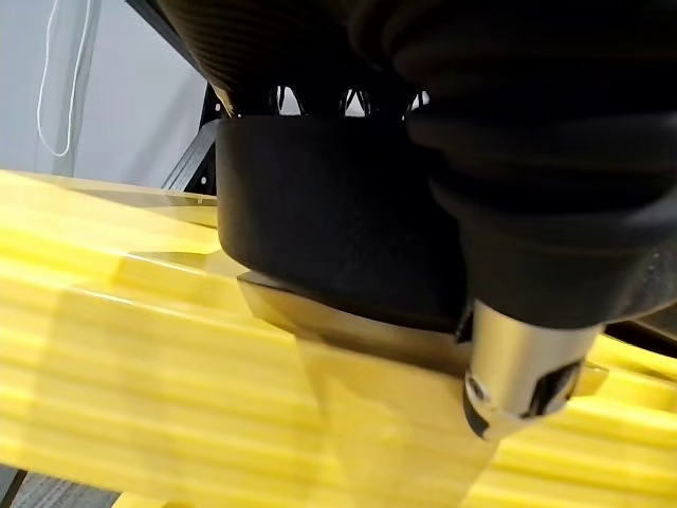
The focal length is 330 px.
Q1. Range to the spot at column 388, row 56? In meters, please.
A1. Somewhere near 0.063 meters.

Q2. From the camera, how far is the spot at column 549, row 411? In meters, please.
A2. Approximately 0.072 meters.

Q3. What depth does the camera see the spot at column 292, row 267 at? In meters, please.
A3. Approximately 0.078 meters.

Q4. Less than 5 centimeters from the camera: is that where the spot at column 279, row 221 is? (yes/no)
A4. No

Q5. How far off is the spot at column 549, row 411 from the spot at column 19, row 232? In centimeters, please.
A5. The distance is about 14.2 centimeters.

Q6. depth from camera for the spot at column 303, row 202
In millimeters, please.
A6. The camera is 74 millimeters from the spot at column 303, row 202.

